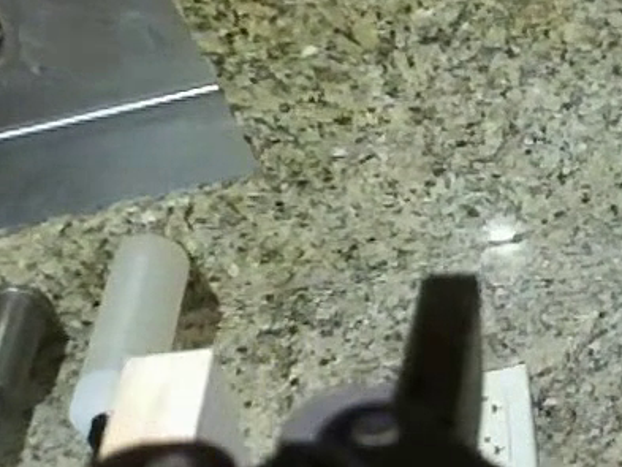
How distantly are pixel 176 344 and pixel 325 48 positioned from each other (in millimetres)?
319

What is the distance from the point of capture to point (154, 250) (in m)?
1.064

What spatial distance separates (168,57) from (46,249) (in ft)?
0.678

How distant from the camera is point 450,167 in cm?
99.8

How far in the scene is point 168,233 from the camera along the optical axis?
3.536 ft

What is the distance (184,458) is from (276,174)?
2.984 feet

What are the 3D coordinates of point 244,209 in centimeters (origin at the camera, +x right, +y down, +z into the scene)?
(-5.4, -2.1, 105.0)

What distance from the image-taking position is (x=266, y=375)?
3.376ft

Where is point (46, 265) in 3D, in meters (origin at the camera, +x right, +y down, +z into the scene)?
(-0.226, 0.027, 1.118)

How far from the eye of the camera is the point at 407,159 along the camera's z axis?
996 mm

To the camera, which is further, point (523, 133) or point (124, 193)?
point (124, 193)

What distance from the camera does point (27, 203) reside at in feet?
3.694

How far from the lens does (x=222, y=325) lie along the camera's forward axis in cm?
109.9

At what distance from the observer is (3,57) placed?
117.3cm

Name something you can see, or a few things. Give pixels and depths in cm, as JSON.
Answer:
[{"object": "soap bottle", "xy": [138, 307], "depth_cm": 102.3}]

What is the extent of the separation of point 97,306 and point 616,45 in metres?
0.538
